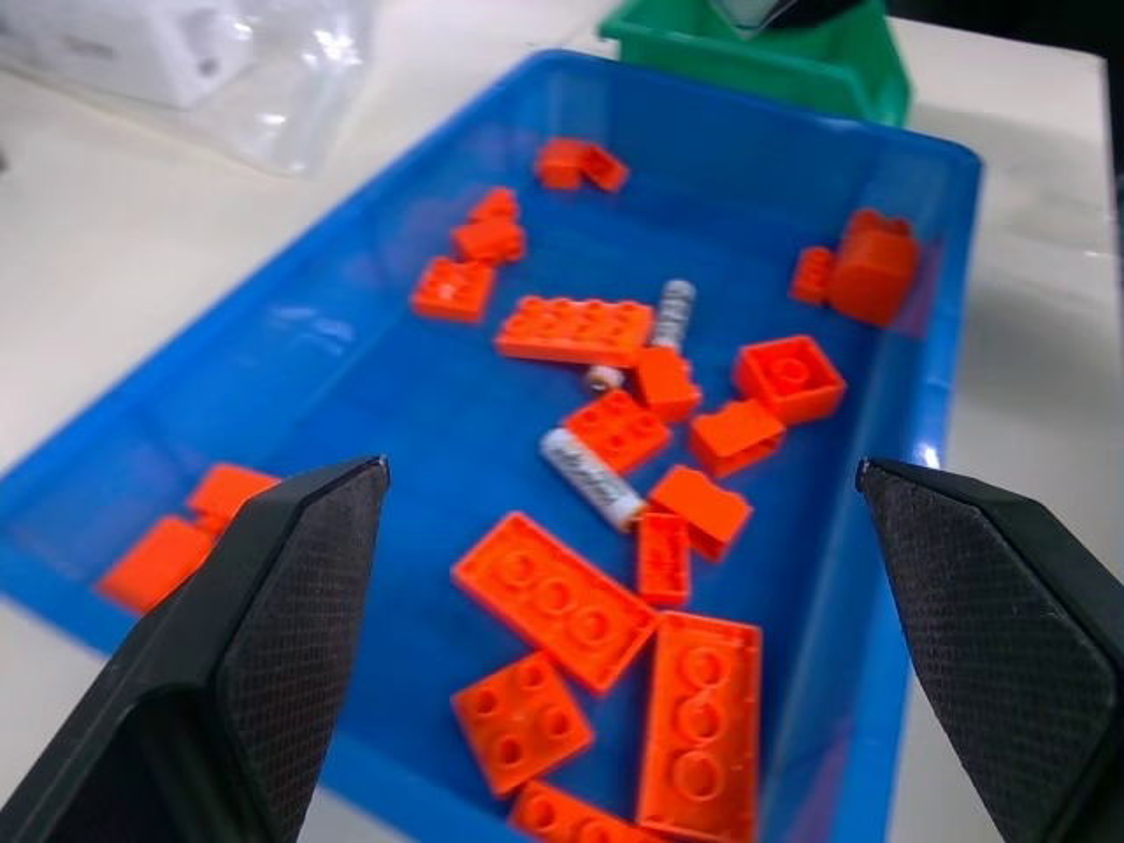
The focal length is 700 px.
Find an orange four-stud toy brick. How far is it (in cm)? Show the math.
Pixel: (520, 719)
Edges: (473, 748), (570, 695)
Span in pixels = sqrt((570 - 473)^2 + (748 - 695)^2) = 111 px
Physical span ≈ 3.0 cm
Distance from the camera = focal length * physical span / span in pixels = 700 * 3.0 / 111 = 18.9 cm
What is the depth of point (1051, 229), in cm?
39.7
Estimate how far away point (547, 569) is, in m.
0.22
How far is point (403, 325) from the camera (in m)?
0.31
